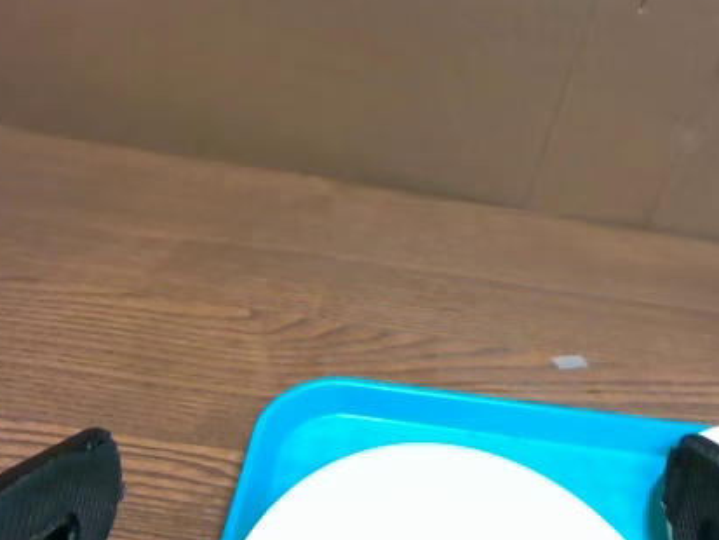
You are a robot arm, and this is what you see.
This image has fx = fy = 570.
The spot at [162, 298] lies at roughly 39.6 cm from the camera.
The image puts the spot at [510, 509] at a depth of 26.9 cm.
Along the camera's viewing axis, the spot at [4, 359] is 33.1 cm out.
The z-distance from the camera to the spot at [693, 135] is 54.6 cm.
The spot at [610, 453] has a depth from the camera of 32.2 cm.
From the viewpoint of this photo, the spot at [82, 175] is 54.0 cm away.
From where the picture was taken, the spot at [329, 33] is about 52.8 cm away.
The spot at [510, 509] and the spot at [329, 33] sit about 43.6 cm from each other.
